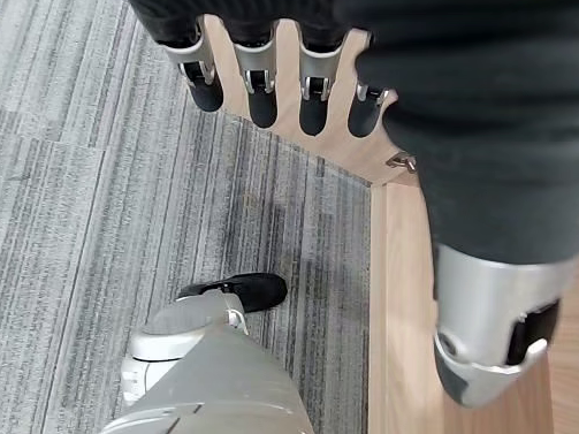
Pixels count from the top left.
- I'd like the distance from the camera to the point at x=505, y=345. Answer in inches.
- About 2.9 in from the camera.
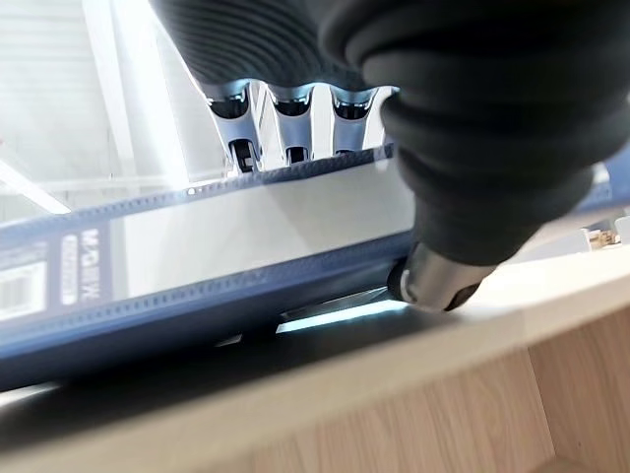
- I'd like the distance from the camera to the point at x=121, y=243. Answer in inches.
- About 3.8 in from the camera.
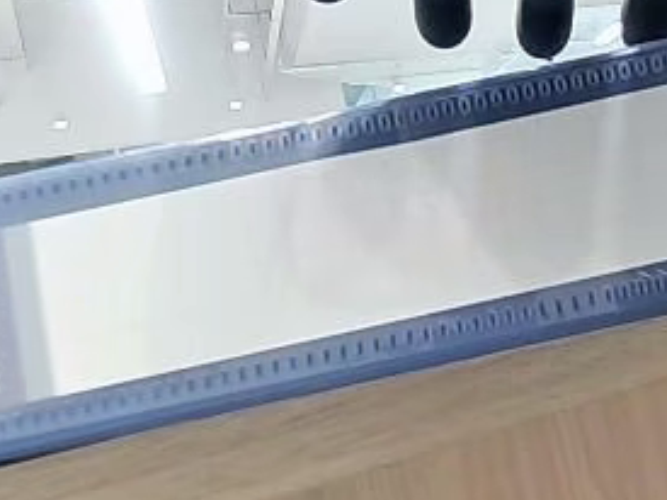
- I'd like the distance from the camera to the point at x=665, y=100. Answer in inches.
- About 4.6 in from the camera.
